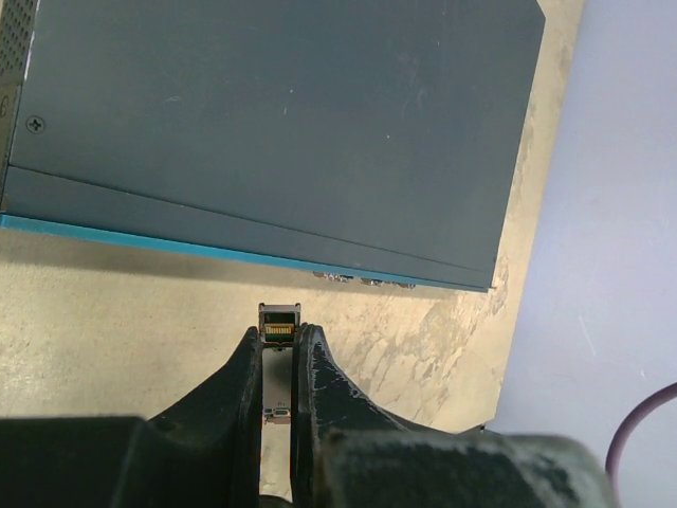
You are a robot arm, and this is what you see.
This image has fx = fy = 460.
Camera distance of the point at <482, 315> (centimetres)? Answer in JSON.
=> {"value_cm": 60.7}
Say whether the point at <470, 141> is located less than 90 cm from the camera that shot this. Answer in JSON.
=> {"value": true}
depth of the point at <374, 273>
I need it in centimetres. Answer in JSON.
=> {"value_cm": 31.1}
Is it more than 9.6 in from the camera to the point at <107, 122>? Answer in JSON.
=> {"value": false}
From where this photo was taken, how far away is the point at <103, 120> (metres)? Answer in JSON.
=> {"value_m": 0.156}
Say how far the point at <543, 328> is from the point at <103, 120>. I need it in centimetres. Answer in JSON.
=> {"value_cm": 71.1}
